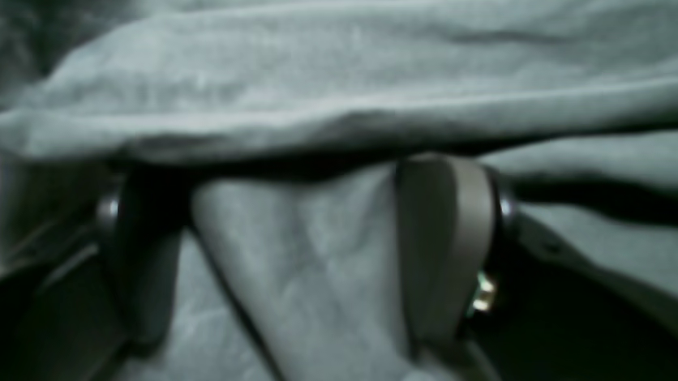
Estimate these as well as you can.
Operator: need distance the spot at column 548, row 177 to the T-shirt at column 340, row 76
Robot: 5.4 centimeters
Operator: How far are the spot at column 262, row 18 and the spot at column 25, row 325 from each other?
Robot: 7.9 centimeters
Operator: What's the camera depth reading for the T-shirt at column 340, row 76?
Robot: 10.5 centimeters
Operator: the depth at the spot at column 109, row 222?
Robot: 7.6 centimeters
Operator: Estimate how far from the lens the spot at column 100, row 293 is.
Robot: 7.8 centimeters
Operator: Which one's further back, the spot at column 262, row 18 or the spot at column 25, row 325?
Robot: The spot at column 262, row 18
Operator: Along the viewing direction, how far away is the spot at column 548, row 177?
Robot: 10.8 centimeters
